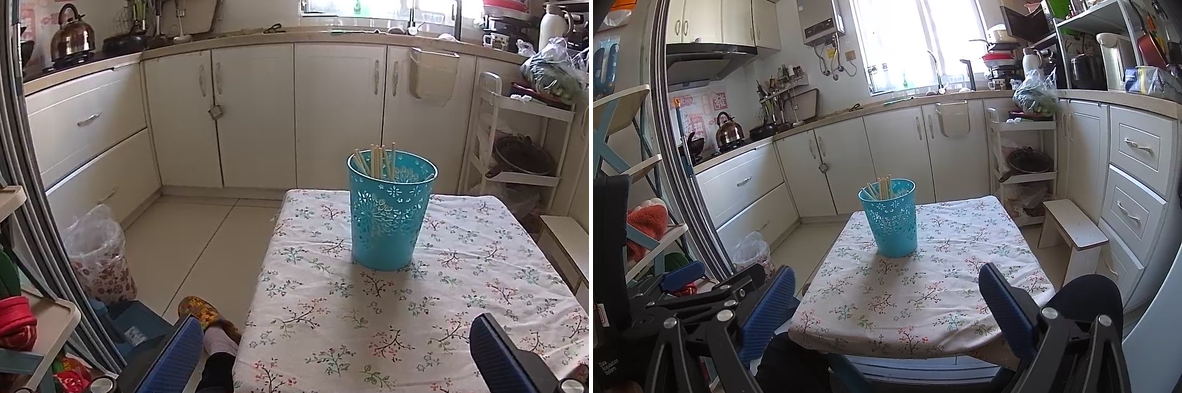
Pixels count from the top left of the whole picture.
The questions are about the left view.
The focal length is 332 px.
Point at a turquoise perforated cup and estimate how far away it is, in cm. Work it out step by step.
Position in the image: (384, 210)
Edge pixels: (351, 213), (426, 209)
Size in the image = √((426 − 351)² + (213 − 209)²) = 75 px
Real size ≈ 11.1 cm
Depth = focal length × real size / size in the image = 332 × 11.1 / 75 = 49.1 cm
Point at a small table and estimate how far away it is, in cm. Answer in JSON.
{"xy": [337, 358], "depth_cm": 37.1}
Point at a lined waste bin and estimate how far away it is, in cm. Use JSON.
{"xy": [98, 251], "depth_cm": 81.0}
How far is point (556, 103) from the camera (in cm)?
96.9
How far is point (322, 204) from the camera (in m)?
0.70
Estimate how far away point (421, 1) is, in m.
1.52
